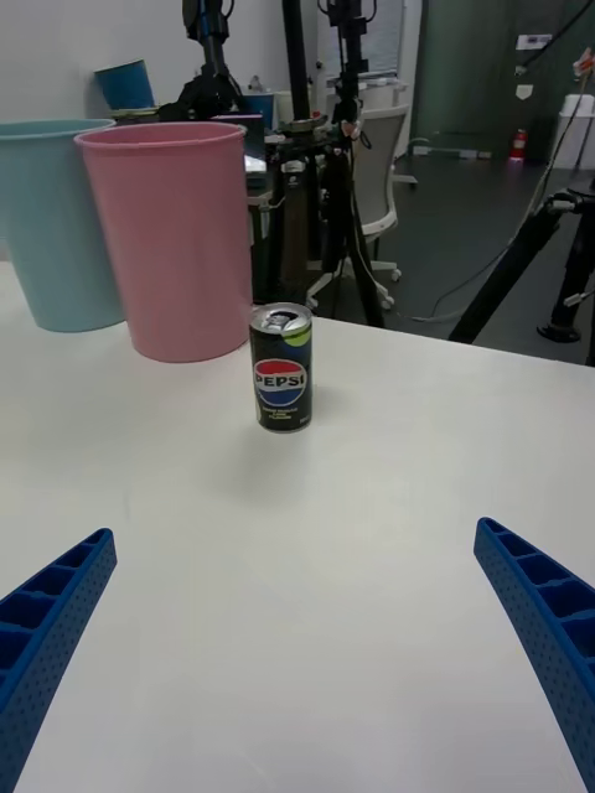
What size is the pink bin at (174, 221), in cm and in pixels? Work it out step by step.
Actual size: about 26.6 cm
Edges: (158, 125), (174, 361)
Size in pixels = sqrt((174 - 158)^2 + (361 - 125)^2) = 237 px
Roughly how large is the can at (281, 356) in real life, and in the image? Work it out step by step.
Actual size: about 11.3 cm
Edges: (281, 302), (281, 431)
Size in pixels = 431 - 302 = 129 px
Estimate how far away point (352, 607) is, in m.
0.295
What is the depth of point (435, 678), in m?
0.260
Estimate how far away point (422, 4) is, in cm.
568.3
